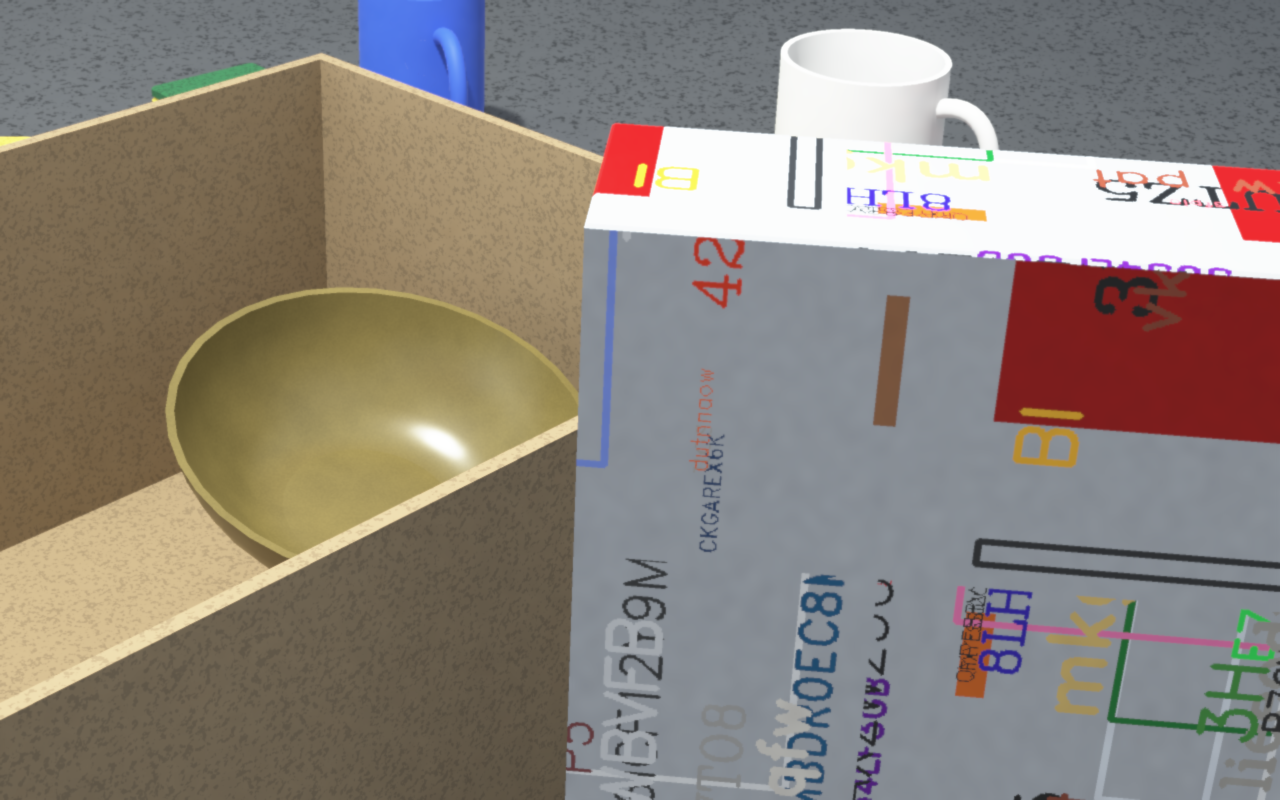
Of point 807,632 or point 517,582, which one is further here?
point 517,582

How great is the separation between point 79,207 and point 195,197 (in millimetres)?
57

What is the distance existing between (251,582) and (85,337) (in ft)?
1.112

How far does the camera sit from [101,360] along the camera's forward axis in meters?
0.854

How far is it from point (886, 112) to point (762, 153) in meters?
0.655

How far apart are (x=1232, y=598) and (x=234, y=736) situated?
0.255 m

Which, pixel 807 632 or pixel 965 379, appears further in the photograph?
pixel 807 632

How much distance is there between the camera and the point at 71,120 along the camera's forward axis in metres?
1.278

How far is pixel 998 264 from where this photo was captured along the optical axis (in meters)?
0.420

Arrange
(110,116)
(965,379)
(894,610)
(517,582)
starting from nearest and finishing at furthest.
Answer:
(965,379) < (894,610) < (517,582) < (110,116)

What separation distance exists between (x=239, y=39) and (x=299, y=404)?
682mm

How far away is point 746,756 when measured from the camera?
0.483m

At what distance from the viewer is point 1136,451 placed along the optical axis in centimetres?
43.7

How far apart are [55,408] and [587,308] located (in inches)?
18.47

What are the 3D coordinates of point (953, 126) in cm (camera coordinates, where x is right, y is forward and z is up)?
(19.9, 133.5, 17.4)

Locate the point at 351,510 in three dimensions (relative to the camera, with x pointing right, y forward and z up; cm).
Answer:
(-10.7, 77.9, -4.1)

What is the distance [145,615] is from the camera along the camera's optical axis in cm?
81.3

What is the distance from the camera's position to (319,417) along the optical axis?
2.644 ft

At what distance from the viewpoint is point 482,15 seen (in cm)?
119.6

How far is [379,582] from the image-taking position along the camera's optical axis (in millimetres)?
569

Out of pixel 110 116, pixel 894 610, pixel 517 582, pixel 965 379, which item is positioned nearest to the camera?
pixel 965 379

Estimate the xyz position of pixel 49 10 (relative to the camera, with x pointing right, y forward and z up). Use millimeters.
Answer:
(-411, 1460, 271)

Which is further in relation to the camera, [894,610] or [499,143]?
[499,143]
